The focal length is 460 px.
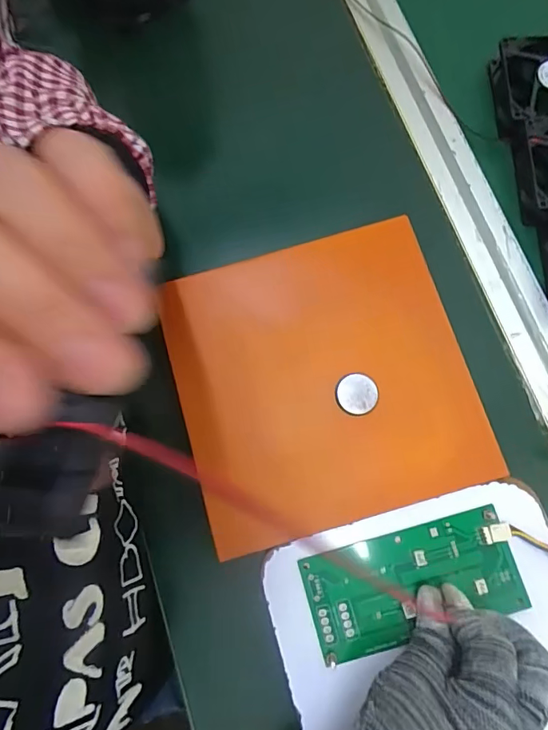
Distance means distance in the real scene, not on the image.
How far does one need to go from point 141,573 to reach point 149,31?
0.46 metres

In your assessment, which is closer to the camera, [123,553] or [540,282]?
[123,553]

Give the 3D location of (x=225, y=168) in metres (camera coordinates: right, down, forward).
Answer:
(-0.070, -0.283, 0.659)

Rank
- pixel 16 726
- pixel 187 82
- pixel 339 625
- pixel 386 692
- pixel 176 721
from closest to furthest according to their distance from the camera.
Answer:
1. pixel 16 726
2. pixel 386 692
3. pixel 339 625
4. pixel 187 82
5. pixel 176 721

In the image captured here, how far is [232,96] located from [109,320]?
1.675 feet

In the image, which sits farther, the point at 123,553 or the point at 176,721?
the point at 176,721

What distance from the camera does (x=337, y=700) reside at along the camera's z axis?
0.28m

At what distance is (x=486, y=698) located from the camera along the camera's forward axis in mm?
221

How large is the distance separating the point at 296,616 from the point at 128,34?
52.0 cm

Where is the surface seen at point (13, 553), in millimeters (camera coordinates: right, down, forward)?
(-124, 90, 217)

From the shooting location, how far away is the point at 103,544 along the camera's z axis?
0.818ft

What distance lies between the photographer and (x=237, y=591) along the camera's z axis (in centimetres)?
52.7

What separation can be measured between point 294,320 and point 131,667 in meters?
0.25

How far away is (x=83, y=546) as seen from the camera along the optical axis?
0.24m

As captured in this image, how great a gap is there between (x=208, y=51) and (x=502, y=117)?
0.29m

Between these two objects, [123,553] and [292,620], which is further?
[292,620]

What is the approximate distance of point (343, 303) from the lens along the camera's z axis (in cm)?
35.7

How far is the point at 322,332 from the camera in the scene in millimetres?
362

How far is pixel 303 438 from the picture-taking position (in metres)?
0.35

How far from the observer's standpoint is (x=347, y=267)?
34.9 cm

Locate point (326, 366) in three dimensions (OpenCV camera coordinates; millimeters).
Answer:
(42, 2, 364)

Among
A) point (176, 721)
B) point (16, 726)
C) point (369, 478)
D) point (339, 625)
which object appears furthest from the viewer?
point (176, 721)

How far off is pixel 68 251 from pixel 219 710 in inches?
20.50
